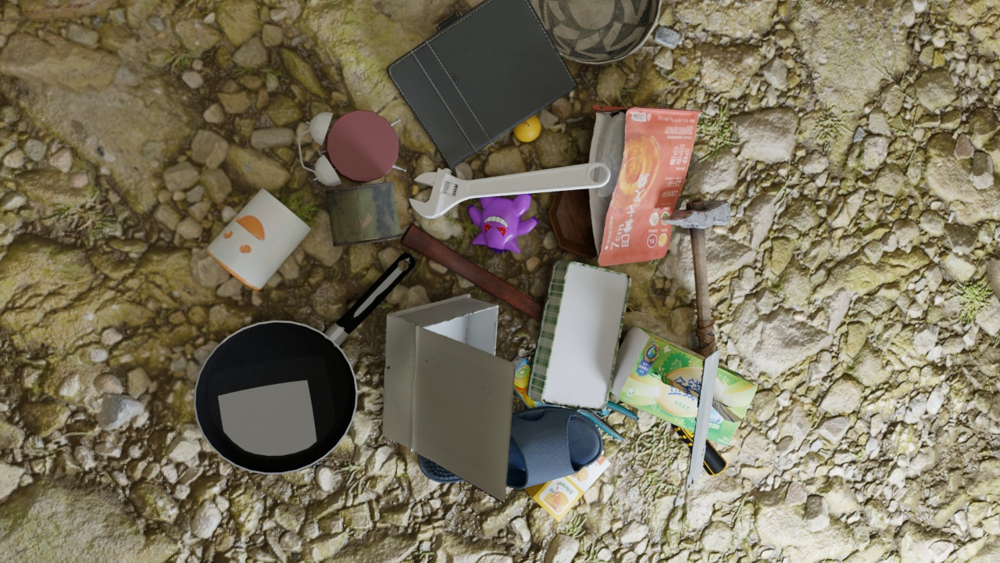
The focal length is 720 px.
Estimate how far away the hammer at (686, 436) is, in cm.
110.7
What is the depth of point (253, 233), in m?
0.866
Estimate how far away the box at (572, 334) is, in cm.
101.8
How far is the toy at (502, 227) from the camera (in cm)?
100.1
